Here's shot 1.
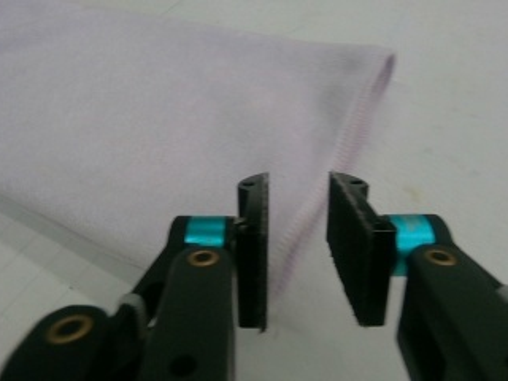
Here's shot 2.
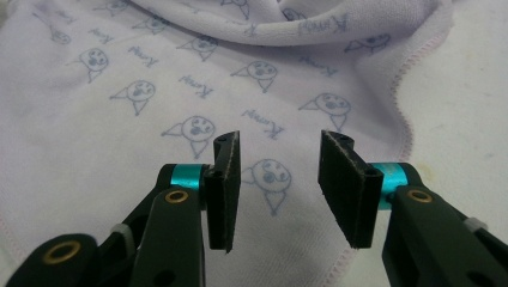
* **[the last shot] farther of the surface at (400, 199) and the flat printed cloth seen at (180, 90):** the flat printed cloth seen at (180, 90)
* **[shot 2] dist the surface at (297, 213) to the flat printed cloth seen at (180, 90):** 11 cm
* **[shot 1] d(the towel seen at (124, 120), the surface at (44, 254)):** 10 cm
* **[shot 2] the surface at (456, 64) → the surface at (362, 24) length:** 8 cm
